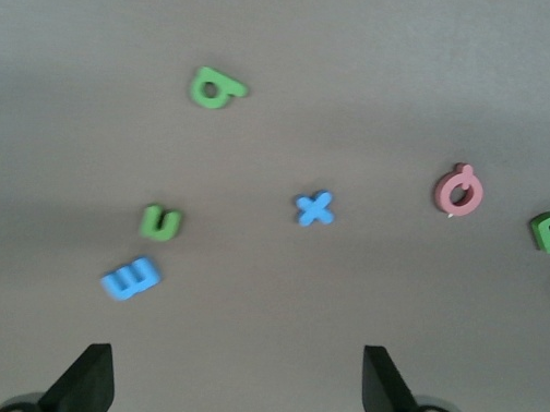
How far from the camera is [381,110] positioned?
29.7cm

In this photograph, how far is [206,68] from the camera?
10.64 inches

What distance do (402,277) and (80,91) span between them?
27.4 cm

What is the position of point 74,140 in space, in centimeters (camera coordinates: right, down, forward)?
(-13.7, -4.5, 28.4)

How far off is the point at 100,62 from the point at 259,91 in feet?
0.342

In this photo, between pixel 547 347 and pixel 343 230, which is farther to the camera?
pixel 547 347

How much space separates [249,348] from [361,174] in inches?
6.63

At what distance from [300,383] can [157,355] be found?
0.124 meters

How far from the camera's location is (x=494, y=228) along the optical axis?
0.335 m

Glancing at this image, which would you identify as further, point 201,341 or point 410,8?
point 201,341

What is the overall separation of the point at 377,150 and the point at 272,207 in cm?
8.6

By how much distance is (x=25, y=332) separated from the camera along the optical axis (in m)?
0.326

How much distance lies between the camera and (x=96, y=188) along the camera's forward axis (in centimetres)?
29.6

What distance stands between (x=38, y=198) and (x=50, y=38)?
0.357 ft

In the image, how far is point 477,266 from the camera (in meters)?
0.344

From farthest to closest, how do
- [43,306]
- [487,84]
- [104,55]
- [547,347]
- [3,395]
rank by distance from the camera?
[547,347], [3,395], [43,306], [487,84], [104,55]

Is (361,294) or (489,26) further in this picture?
(361,294)

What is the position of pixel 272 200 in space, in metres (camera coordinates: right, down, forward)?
(-0.002, -0.004, 0.311)

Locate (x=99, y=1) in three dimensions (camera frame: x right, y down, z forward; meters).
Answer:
(-0.109, -0.127, 0.260)

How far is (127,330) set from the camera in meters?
0.333

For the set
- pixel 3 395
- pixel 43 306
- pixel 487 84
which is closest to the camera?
pixel 487 84

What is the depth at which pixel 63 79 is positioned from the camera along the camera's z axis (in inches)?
10.69

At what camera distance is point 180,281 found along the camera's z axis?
12.77 inches
